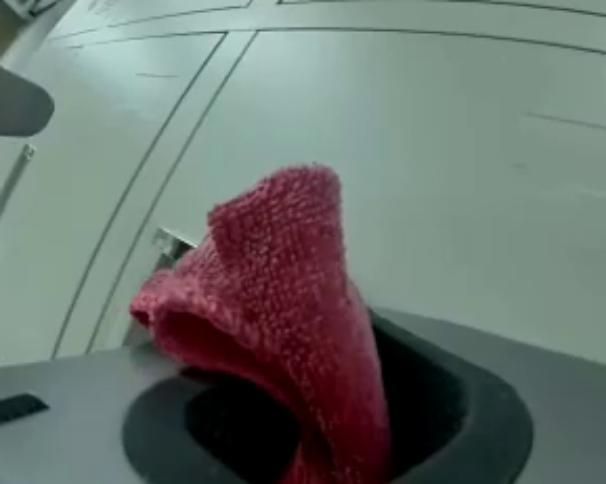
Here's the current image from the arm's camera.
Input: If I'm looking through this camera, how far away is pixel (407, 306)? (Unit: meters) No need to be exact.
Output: 0.11 m
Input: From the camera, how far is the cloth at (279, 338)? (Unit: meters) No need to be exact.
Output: 0.07 m
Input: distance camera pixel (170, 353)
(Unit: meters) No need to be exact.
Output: 0.08 m
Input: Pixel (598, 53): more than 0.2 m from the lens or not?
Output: No
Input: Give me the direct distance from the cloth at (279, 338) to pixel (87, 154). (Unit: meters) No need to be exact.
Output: 0.24 m
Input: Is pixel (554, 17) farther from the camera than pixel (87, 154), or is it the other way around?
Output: Pixel (87, 154)
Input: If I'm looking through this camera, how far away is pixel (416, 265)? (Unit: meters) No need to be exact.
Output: 0.11 m
